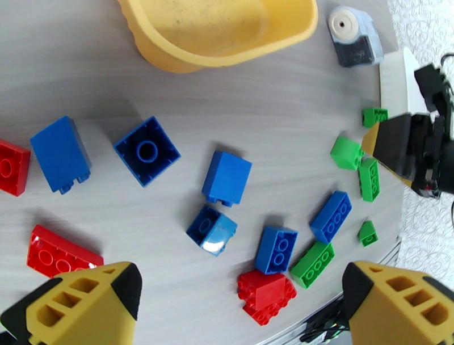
Operator: What translation of the gripper, in its own frame, lands the fingertips on the blue brick at 59,148?
Robot: Roughly 0.110 metres left, 0.041 metres up and 0.050 metres forward.
Operator: Compute the lateral displacement of the red lego at 53,255 from the center of the fingertips.
Robot: For the red lego at 53,255: 0.133 metres left.
Operator: Give me the fingertip distance to the blue lego at 229,170.
Robot: Close to 0.118 metres.
Operator: How far forward until the jaws are level with the red lego at 53,255?
Robot: I'd say 0.021 metres.
